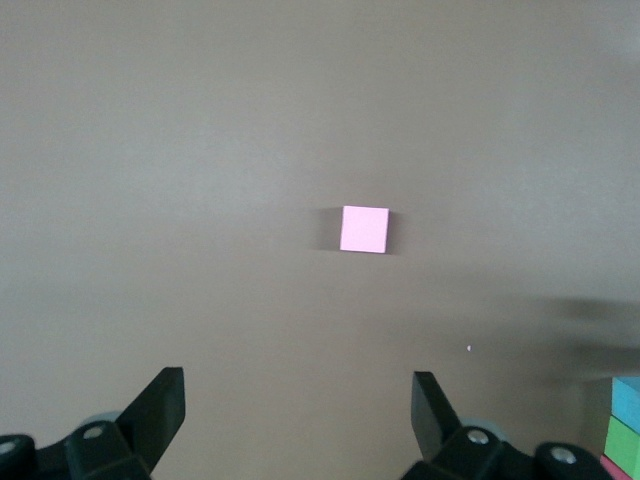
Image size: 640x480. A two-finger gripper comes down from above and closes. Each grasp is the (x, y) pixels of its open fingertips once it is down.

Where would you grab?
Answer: [[335, 226], [391, 231]]

